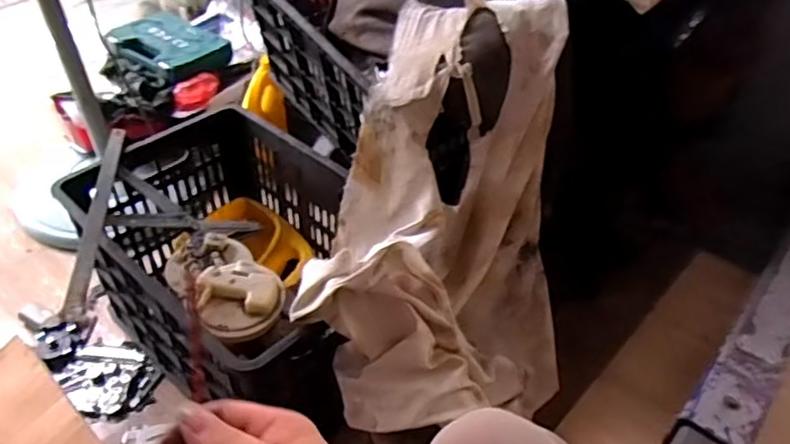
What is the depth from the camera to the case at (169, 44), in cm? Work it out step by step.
Edge pixels: (122, 25), (220, 70)
Physical span across the line of sight ≈ 27.4 cm
Span in the image = √((220 − 122)² + (70 − 25)²) = 108 px
Focal length ≈ 610 px
Distance from the camera = focal length × physical span / span in the image = 610 × 27.4 / 108 = 154.8 cm
